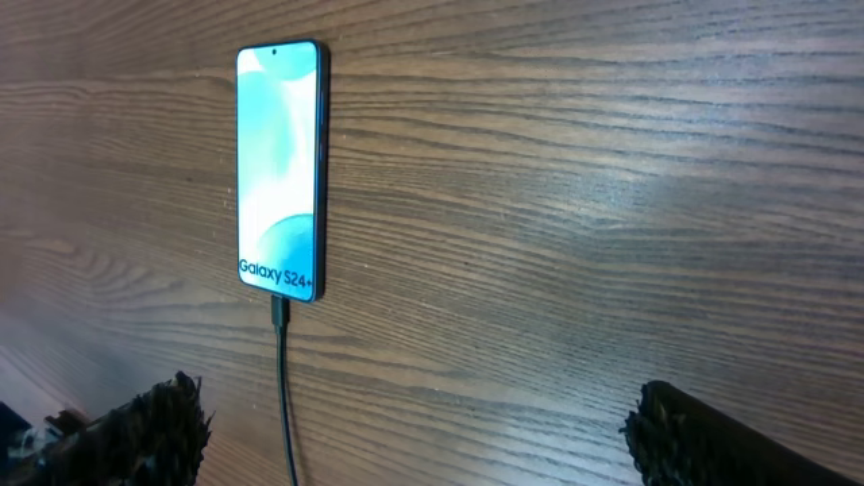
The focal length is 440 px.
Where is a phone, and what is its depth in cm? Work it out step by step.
Position in the image: (284, 69)
Edges: (282, 43), (282, 294)
Size in the image = 294 - 43 = 251 px
Real size ≈ 15.5 cm
Distance = focal length * real size / size in the image = 440 * 15.5 / 251 = 27.2 cm
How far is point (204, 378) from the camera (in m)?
0.358
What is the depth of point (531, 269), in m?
0.211
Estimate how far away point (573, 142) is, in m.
0.195
